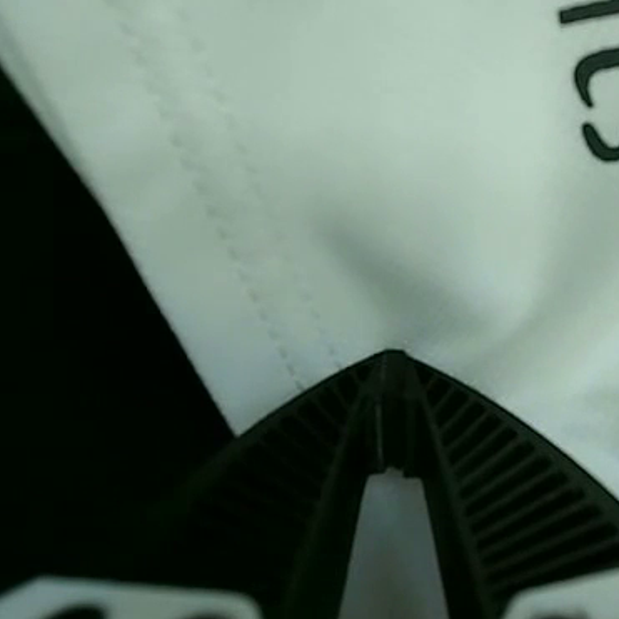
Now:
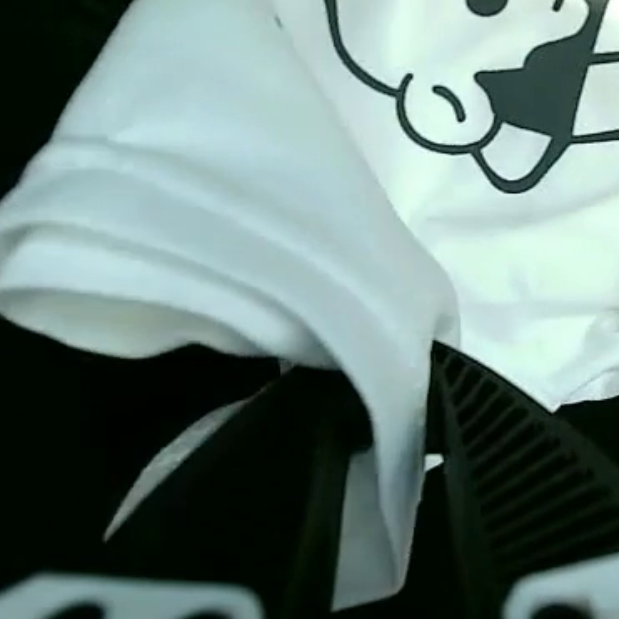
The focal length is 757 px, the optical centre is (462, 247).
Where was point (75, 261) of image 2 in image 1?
out of view
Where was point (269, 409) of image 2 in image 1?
on the gripper
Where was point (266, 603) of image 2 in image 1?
on the gripper
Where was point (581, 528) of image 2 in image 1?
on the gripper
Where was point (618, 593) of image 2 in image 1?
on the gripper
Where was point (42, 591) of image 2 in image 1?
on the gripper
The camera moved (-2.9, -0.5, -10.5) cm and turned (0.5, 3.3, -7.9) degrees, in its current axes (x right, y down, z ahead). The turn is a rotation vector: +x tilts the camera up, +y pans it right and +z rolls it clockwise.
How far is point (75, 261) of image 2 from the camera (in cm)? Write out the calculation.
Match in image 1: out of view, so can't triangulate
Estimated depth ≈ 13.4 cm
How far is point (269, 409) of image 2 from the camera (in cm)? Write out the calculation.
Match in image 1: it moves with the camera, so can't triangulate
Estimated depth ≈ 12.6 cm
